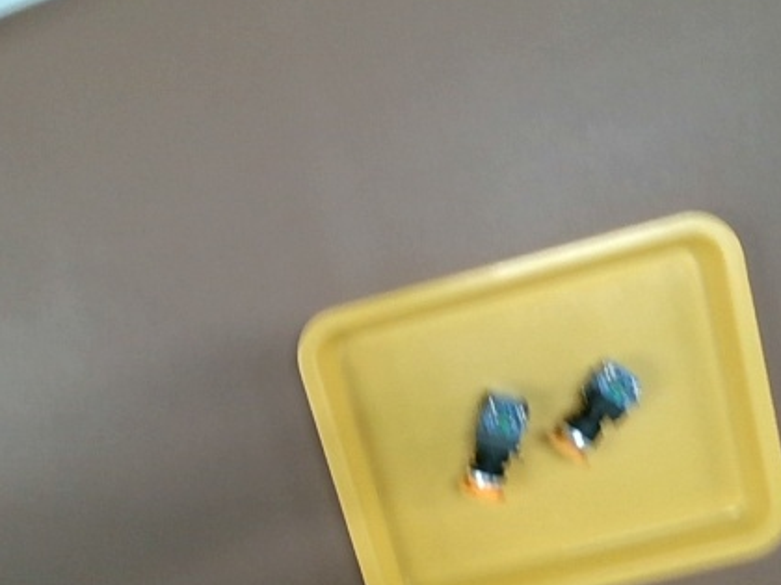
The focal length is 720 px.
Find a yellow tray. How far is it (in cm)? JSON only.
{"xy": [679, 493], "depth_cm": 57.2}
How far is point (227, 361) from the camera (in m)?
0.58
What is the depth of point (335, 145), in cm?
54.3
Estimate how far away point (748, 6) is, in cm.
50.5
